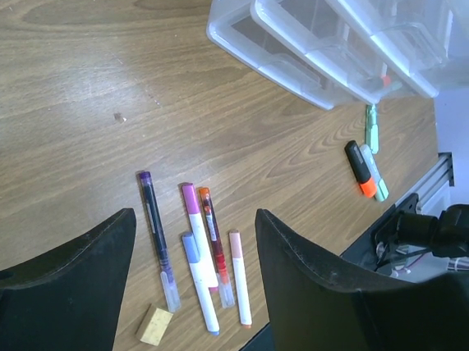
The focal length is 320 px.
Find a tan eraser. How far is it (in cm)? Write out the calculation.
Position in the image: (155, 322)
Opposite edges: (143, 320), (164, 331)
Apparent size = √((164 - 143)² + (331 - 320)²) = 24 px
Actual size ≈ 2.3 cm
Depth = focal length · actual size / apparent size = 320 · 2.3 / 24 = 30.7 cm
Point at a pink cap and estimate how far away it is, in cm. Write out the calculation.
Position in the image: (188, 189)
Opposite edges: (186, 183), (194, 213)
Apparent size = √((194 - 186)² + (213 - 183)²) = 31 px
Actual size ≈ 3.2 cm
Depth = focal length · actual size / apparent size = 320 · 3.2 / 31 = 33.0 cm
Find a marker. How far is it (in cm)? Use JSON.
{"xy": [188, 240], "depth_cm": 32.7}
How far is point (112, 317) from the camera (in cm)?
11.4
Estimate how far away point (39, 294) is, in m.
0.066
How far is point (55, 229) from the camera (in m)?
0.256
